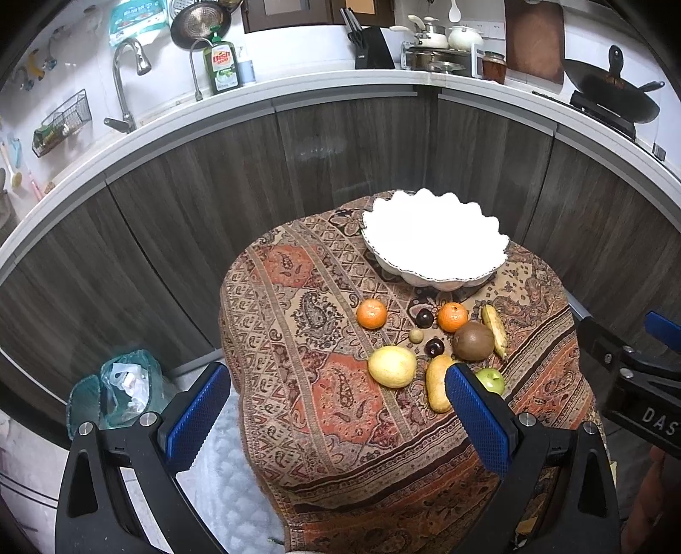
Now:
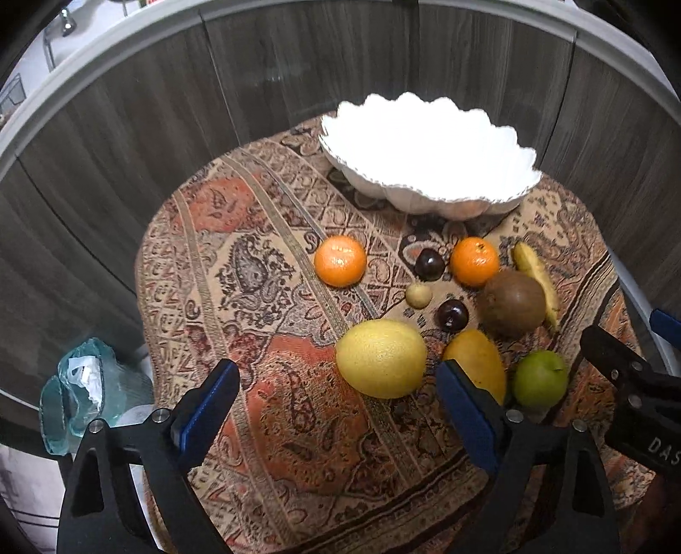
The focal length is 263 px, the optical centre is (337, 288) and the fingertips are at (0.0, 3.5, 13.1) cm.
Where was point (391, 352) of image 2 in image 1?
[397, 361]
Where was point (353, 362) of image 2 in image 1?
[376, 368]
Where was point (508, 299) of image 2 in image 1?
[466, 339]
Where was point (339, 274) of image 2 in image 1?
[371, 321]
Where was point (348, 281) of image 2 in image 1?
[376, 326]
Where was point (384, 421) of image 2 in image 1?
[392, 403]
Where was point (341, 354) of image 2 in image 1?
[370, 365]
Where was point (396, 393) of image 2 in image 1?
[399, 383]
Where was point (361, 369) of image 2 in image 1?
[380, 373]
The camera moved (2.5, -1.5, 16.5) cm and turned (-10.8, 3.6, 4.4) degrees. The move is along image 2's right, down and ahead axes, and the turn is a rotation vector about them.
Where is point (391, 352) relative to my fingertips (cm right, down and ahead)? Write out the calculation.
Same point in image 1: (397, 361)
Lens distortion: too large to triangulate
Depth ≈ 15.3 cm
Right of the camera = (x - centre x) * depth / focal length = (391 - 337) * 15.3 / 263 = 3.1 cm
Down from the camera = (y - centre y) * depth / focal length = (352 - 288) * 15.3 / 263 = 3.7 cm
From the fingertips = (right, down, depth) - fingertips = (3.1, 3.7, 15.3) - (0.0, 3.5, 13.1) = (3.1, 0.2, 2.2) cm
Between the fingers? no
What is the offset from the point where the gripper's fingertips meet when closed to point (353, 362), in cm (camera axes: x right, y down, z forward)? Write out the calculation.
Same point in image 1: (376, 368)
Lens distortion: too large to triangulate
Depth ≈ 16.0 cm
Right of the camera = (x - centre x) * depth / focal length = (353 - 337) * 16.0 / 263 = 1.0 cm
Down from the camera = (y - centre y) * depth / focal length = (362 - 288) * 16.0 / 263 = 4.5 cm
From the fingertips = (right, down, depth) - fingertips = (1.0, 4.5, 16.0) - (0.0, 3.5, 13.1) = (1.0, 1.0, 2.9) cm
Between the fingers? no
